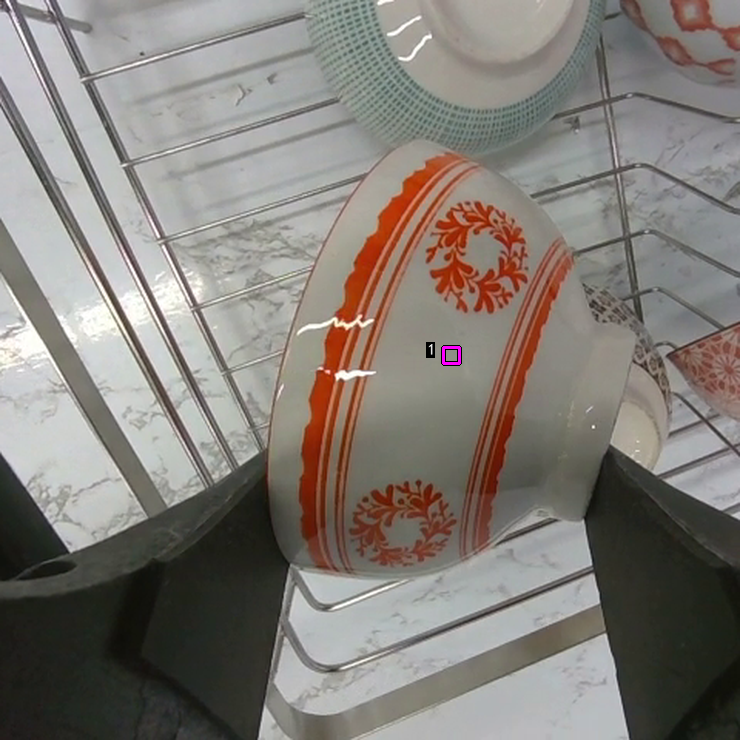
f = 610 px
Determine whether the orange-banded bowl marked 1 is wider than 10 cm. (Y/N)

N

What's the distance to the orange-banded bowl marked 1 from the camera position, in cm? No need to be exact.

11 cm

